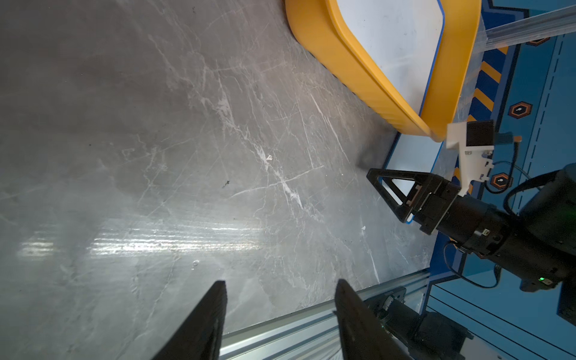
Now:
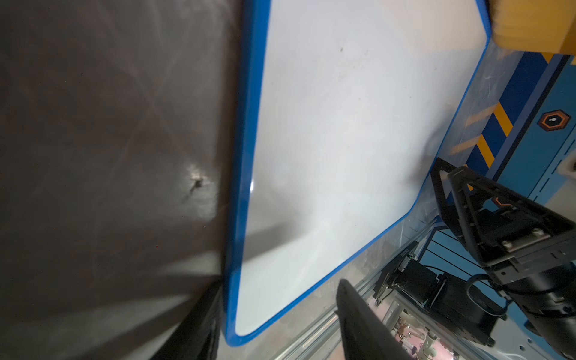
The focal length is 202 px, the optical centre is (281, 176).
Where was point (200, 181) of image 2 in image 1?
[229, 182]
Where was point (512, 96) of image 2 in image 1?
hidden
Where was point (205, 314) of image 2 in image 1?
on the gripper
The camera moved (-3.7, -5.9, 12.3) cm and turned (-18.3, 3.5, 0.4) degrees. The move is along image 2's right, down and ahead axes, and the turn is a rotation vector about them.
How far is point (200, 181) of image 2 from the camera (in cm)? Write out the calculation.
In image 1: (229, 182)
Lens distortion: small
With the camera's turn undone = (229, 182) rotated by (18.3, -3.5, -0.4) degrees = (213, 116)
Disparity in y = 116 - 181 = -65 px
Pixels from centre = 116 - 176 = -60 px
Depth = (focal length × move down - pixels from centre × move ahead) / disparity = (202 × (-5.9) - (-60) × 12.3) / (-65) = (-1191.8 - (-738)) / (-65) = -453.8 / (-65) = 7.0 cm
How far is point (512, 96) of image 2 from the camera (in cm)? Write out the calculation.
In image 1: hidden, so can't triangulate
Depth ≈ 50.7 cm
